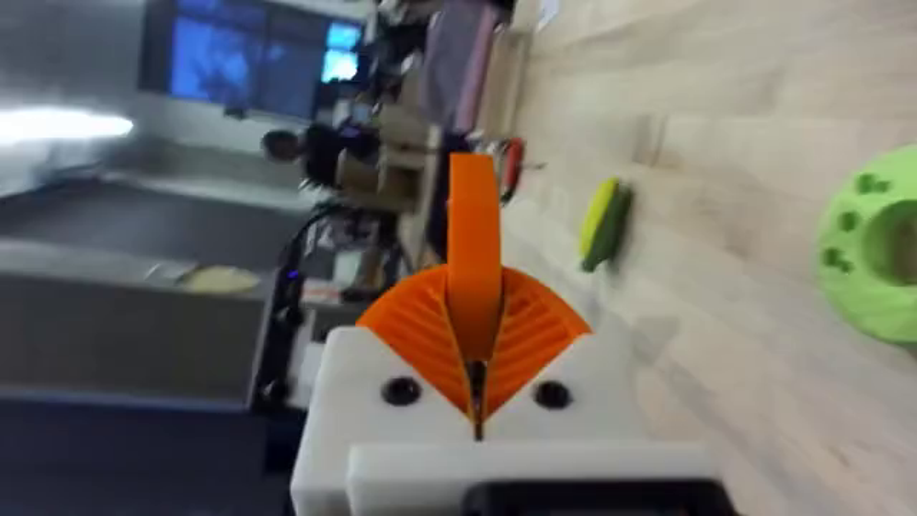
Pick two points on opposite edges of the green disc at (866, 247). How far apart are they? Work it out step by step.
True size ≈ 7.8 cm
Edges: (866, 166), (866, 333)
Size in the image = 333 - 166 = 167 px
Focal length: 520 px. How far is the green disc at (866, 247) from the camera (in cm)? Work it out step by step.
Distance = focal length × true size / size in the image = 520 × 7.8 / 167 = 24.3 cm
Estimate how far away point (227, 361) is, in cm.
291.2
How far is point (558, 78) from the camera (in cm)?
70.5
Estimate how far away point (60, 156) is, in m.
5.34
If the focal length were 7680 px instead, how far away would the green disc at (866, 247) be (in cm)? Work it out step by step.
Distance = focal length × true size / size in the image = 7680 × 7.8 / 167 = 358.7 cm
